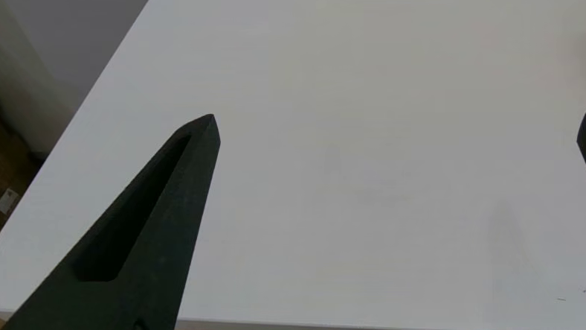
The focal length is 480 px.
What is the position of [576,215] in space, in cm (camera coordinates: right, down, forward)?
(19.3, 3.5, 30.1)

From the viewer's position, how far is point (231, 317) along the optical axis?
28.7 centimetres

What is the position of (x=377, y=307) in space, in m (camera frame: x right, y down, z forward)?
(0.050, 0.083, 0.279)

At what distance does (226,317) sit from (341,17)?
12.11 inches

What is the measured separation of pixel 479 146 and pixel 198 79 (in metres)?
0.241

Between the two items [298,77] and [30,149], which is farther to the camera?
[30,149]

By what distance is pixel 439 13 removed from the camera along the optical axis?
461mm

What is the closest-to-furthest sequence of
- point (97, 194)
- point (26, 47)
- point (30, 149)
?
point (97, 194) → point (26, 47) → point (30, 149)

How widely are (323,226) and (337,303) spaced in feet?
0.179

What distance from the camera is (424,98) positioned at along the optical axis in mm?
386

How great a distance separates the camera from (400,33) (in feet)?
1.462

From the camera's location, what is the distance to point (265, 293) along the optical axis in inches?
11.55

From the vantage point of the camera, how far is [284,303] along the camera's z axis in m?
0.288

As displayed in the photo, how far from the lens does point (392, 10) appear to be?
47.1 cm

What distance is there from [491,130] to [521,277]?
0.125m

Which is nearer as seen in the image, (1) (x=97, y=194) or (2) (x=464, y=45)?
(1) (x=97, y=194)

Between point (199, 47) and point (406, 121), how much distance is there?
0.205 meters

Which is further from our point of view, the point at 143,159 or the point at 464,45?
the point at 464,45

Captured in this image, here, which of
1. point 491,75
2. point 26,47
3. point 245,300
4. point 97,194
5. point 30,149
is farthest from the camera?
point 30,149

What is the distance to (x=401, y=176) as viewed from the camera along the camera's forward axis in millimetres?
337

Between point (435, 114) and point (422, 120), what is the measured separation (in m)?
0.013

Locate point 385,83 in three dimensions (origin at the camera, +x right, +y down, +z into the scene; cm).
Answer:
(8.0, -7.0, 40.2)

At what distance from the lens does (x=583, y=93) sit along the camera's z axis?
1.223ft
